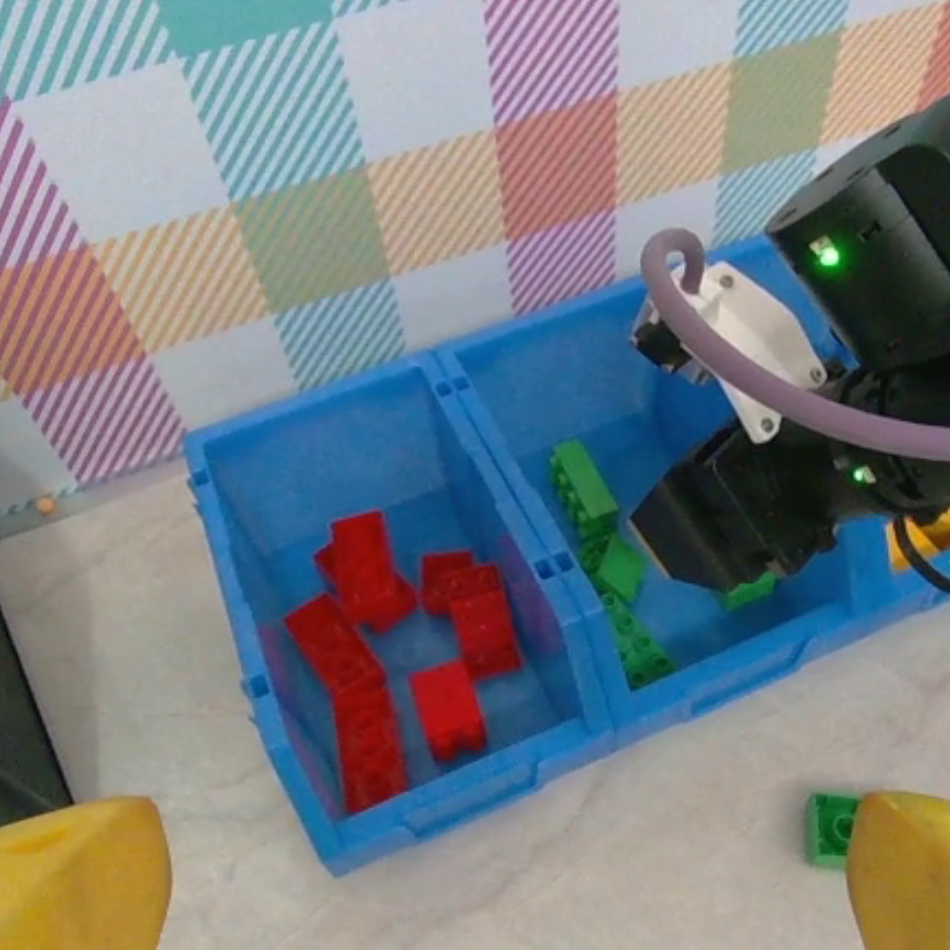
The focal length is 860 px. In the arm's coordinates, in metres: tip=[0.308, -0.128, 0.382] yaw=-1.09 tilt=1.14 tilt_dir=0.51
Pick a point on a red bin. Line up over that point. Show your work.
Red bin: at (468, 788)
Where the gripper would land: below the image
Error right in the image ≈ -0.035 m
Error up in the image ≈ 0.129 m
Image right, in the arm's axes = (cos(yaw), sin(yaw)) = (cos(-1.09), sin(-1.09)) = (0.462, -0.887)
Image up, in the arm's axes = (-sin(yaw), cos(yaw)) = (0.887, 0.462)
Move = error right · image right + error up · image up = -0.035 · (0.462, -0.887) + 0.129 · (0.887, 0.462) = (0.098, 0.091) m
New position = tip + move = (0.308, -0.128) + (0.098, 0.091) = (0.406, -0.037) m
Distance to move = √(0.098² + 0.091²) = 0.134 m
Lined up before the move (within 0.02 m)? 0.134 ≥ 0.02, so no
